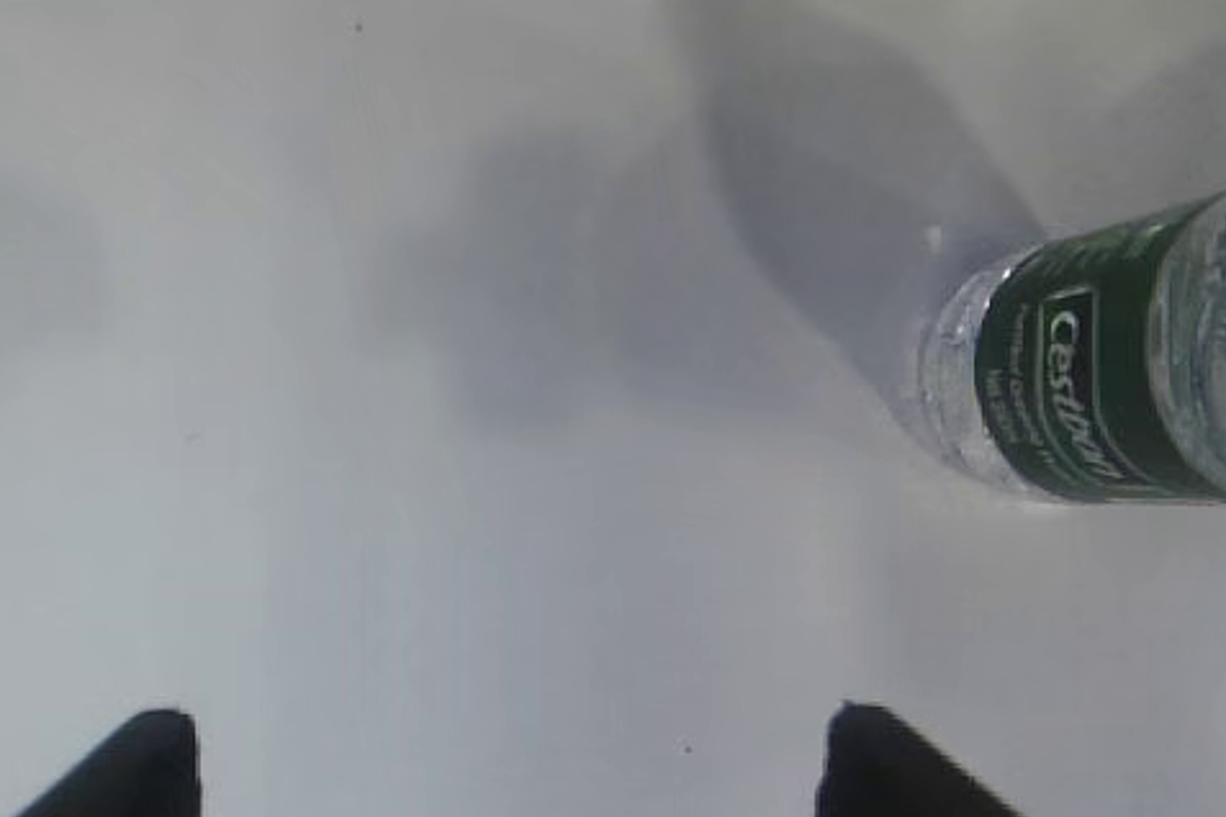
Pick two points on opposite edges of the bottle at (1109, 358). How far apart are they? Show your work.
Actual span ≈ 5.4 cm
Opposite edges: (1109, 229), (1109, 499)
Span in pixels = 499 − 229 = 270 px
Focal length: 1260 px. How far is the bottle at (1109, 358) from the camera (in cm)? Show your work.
Depth = focal length × actual span / span in pixels = 1260 × 5.4 / 270 = 25.2 cm
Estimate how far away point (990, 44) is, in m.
0.31
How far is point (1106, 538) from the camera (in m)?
0.31
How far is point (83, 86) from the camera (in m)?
0.27
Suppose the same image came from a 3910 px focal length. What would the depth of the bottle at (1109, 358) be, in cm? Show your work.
Depth = focal length × actual span / span in pixels = 3910 × 5.4 / 270 = 78.2 cm
